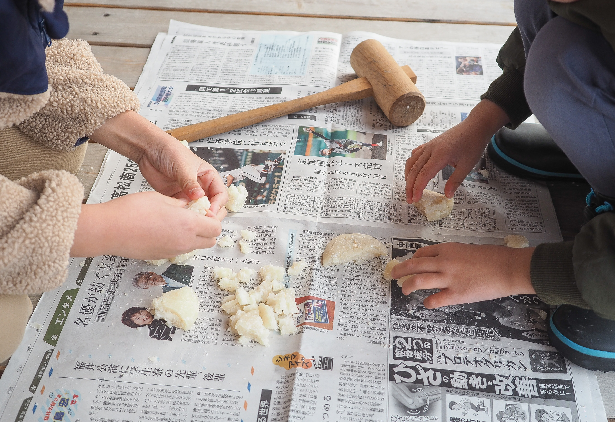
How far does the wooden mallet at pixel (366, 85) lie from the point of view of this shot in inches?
25.4 in
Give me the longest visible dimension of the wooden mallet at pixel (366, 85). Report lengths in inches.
11.0 in
